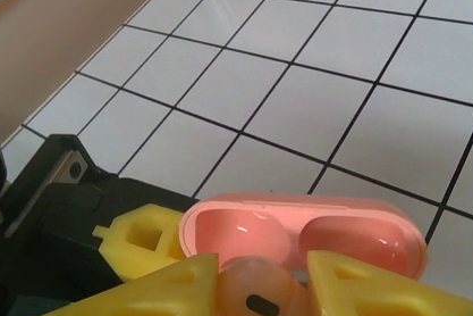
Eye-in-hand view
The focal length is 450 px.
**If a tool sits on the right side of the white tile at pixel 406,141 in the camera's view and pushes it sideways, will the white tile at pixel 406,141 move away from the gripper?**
no

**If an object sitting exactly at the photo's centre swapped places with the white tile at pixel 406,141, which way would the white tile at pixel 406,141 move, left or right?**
left

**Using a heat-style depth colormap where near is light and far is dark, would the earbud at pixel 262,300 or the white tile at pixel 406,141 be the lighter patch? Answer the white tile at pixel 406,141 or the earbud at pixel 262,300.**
the earbud

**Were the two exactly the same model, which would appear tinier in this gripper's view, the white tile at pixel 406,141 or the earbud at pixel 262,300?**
the white tile

